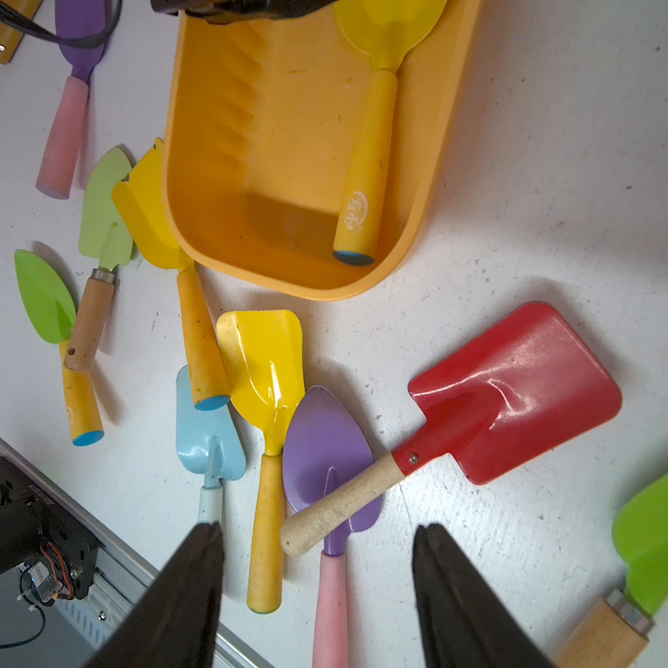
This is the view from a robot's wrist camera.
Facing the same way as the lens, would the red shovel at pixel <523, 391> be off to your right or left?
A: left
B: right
B
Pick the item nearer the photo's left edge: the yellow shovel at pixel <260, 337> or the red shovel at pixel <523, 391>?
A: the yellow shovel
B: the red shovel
A
